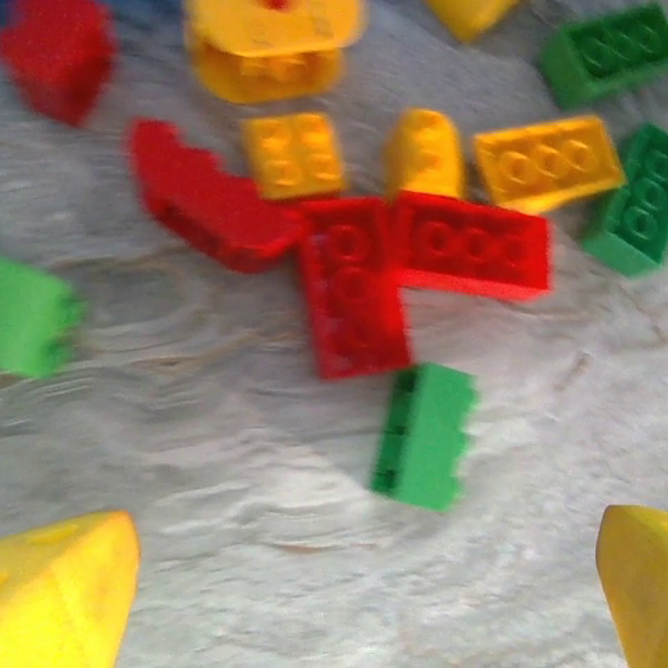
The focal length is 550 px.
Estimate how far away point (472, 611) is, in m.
0.210
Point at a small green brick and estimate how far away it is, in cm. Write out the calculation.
Pixel: (427, 434)
Edges: (411, 504), (439, 365)
Span in pixels = sqrt((439 - 411)^2 + (504 - 365)^2) = 142 px
Actual span ≈ 4.7 cm
Distance = focal length * actual span / span in pixels = 550 * 4.7 / 142 = 18.2 cm
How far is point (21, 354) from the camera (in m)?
0.164
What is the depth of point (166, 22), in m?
0.216
